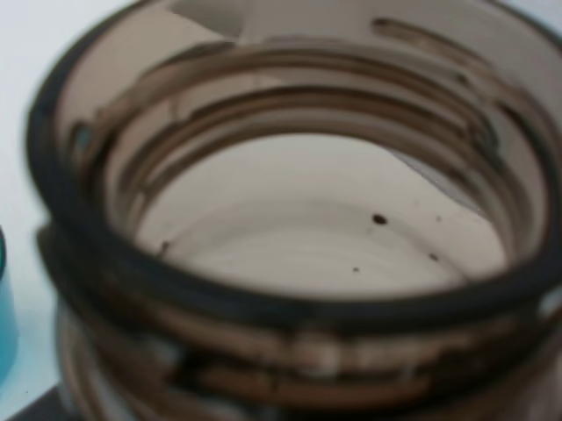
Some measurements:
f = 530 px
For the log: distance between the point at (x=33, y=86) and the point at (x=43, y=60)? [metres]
0.024
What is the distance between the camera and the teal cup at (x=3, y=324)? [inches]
9.5
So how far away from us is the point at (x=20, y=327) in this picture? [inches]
10.5
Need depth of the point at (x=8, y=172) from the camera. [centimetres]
30.6
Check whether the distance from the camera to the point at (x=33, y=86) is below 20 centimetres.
no
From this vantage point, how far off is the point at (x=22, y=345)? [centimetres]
26.3
